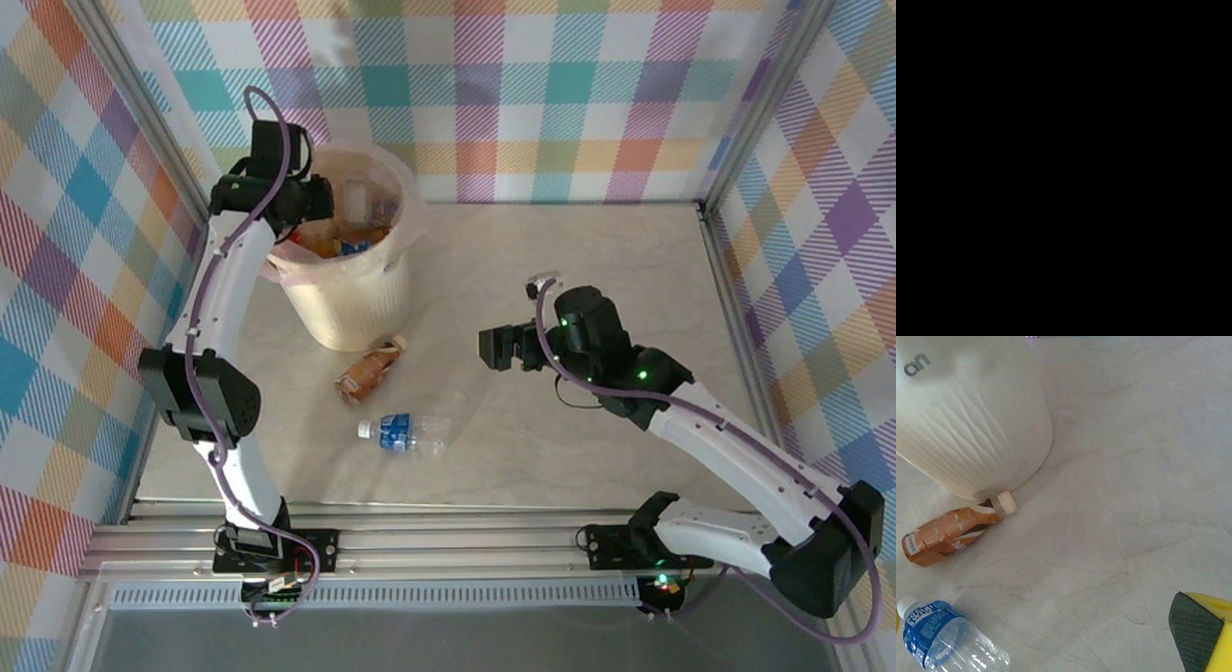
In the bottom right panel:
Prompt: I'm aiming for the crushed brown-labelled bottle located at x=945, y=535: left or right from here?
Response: Left

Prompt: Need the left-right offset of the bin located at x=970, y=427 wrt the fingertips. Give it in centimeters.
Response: Left: 7 centimeters

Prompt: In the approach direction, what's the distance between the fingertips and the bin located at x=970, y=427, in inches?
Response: 9 inches

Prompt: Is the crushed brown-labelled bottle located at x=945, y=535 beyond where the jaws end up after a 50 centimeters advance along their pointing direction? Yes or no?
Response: No

